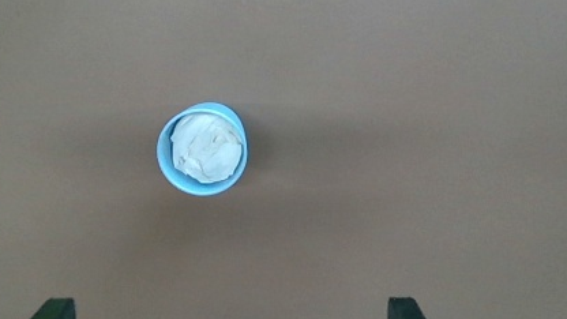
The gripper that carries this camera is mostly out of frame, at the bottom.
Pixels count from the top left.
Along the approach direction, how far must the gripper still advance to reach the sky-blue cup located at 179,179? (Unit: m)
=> 0.317 m along the approach axis.
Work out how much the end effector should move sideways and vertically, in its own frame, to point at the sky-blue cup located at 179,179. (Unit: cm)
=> You'd move 7.1 cm to the left and 2.9 cm down.
